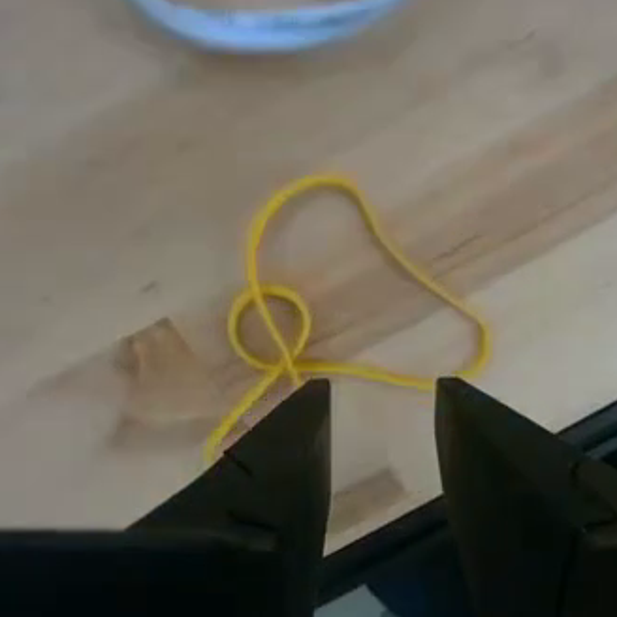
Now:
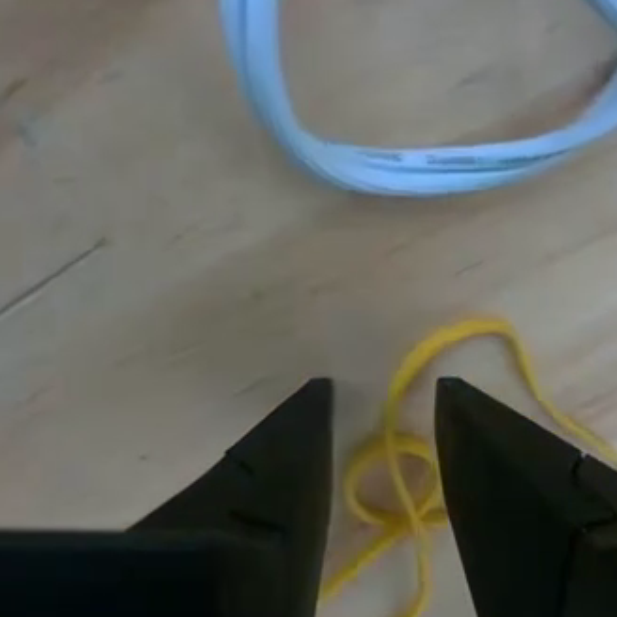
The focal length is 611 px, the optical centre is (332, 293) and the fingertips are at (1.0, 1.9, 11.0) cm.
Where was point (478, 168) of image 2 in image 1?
[308, 26]
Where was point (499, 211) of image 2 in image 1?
[328, 73]
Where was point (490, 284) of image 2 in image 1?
[327, 144]
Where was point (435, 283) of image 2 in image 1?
[279, 141]
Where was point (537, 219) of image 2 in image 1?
[362, 81]
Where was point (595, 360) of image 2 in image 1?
[434, 216]
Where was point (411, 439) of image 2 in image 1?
[274, 287]
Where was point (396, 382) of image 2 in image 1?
[252, 232]
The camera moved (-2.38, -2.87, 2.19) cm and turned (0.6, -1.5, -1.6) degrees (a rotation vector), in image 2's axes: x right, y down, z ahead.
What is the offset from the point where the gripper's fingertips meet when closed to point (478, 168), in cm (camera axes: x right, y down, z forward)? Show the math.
Same point in image 1: (308, 26)
Lens distortion: small
Without the rotation = (308, 26) rotated by (-0.6, 1.5, 1.6) degrees = (331, 33)
Disparity in x = 331 - 478 = -147 px
Pixels from centre = 331 - 332 = -1 px
Depth = (focal length · move right - pixels from centre · move ahead) / disparity = (611 · (-2.38) - (-1) · 2.19) / (-147) = (-1454.18 - (-2.19)) / (-147) = -1451.99 / (-147) = 9.9 cm
Right of the camera = (x - centre x) · depth / focal length = (478 - 332) · 9.9 / 611 = 2.4 cm
Down from the camera = (y - centre y) · depth / focal length = (168 - 293) · 9.9 / 611 = -2.0 cm
From the fingertips = (right, down, depth) - fingertips = (2.4, -2.0, 9.9) - (1.0, 1.9, 11.0) = (1.4, -3.9, -1.1) cm
Would the fingertips close on that exact spot? no
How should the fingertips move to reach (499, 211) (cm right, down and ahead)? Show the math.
Same point in image 1: (328, 73)
Lens distortion: small
Without the rotation = (328, 73) rotated by (-0.6, 1.5, 1.6) degrees = (350, 80)
Disparity in x = 350 - 499 = -149 px
Pixels from centre = 350 - 332 = 18 px
Depth = (focal length · move right - pixels from centre · move ahead) / disparity = (611 · (-2.38) - 18 · 2.19) / (-149) = (-1454.18 - 39.42) / (-149) = -1493.6 / (-149) = 10.0 cm
Right of the camera = (x - centre x) · depth / focal length = (499 - 332) · 10.0 / 611 = 2.7 cm
Down from the camera = (y - centre y) · depth / focal length = (211 - 293) · 10.0 / 611 = -1.3 cm
From the fingertips = (right, down, depth) - fingertips = (2.7, -1.3, 10.0) - (1.0, 1.9, 11.0) = (1.7, -3.2, -1.0) cm
Would the fingertips close on that exact spot? no
